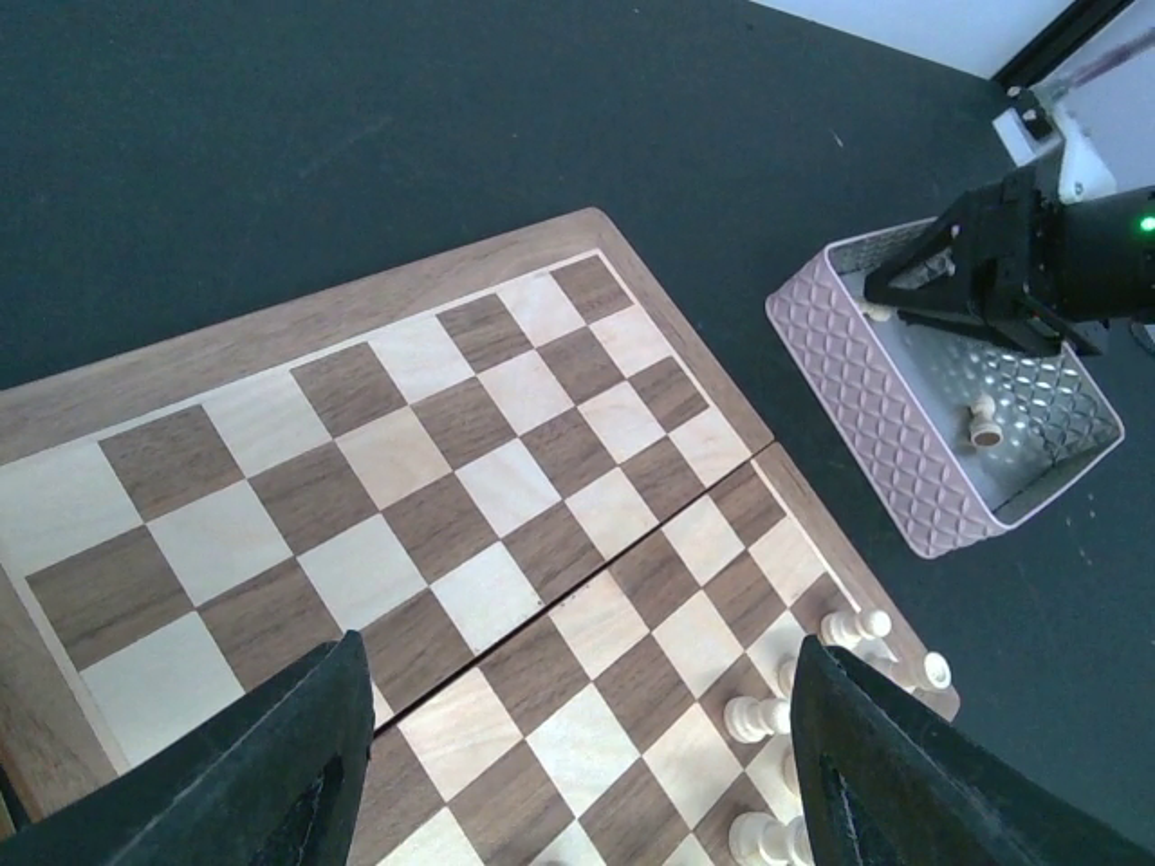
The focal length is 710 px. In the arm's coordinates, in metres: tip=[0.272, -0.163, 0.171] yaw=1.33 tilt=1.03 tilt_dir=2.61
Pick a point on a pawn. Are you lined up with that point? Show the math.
Pawn: at (764, 839)
Spot straight below the gripper: (378, 760)
Gap right in the image: about 0.124 m
Gap up in the image: about -0.019 m
Image right, in the arm's axes = (cos(yaw), sin(yaw)) = (cos(1.33), sin(1.33)) = (0.238, 0.971)
Image up, in the arm's axes = (-sin(yaw), cos(yaw)) = (-0.971, 0.238)
Move = gap right * image right + gap up * image up = 0.124 * (0.238, 0.971) + (-0.019) * (-0.971, 0.238) = (0.048, 0.116) m
Goal = tip + move = (0.272, -0.163) + (0.048, 0.116) = (0.320, -0.047) m
Distance to move = sqrt(0.048^2 + 0.116^2) = 0.126 m
Lined up (within 0.02 m)? 0.126 >= 0.02, so no
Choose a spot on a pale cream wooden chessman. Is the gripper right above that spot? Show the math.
Pale cream wooden chessman: at (843, 630)
Spot straight below the gripper: (378, 760)
Gap right in the image: about 0.177 m
Gap up in the image: about 0.057 m
Image right, in the arm's axes = (cos(yaw), sin(yaw)) = (cos(1.33), sin(1.33)) = (0.238, 0.971)
Image up, in the arm's axes = (-sin(yaw), cos(yaw)) = (-0.971, 0.238)
Move = gap right * image right + gap up * image up = 0.177 * (0.238, 0.971) + 0.057 * (-0.971, 0.238) = (-0.013, 0.185) m
Goal = tip + move = (0.272, -0.163) + (-0.013, 0.185) = (0.259, 0.022) m
Distance to move = sqrt((-0.013)^2 + 0.185^2) = 0.185 m
Lined up (within 0.02 m)? 0.185 >= 0.02, so no
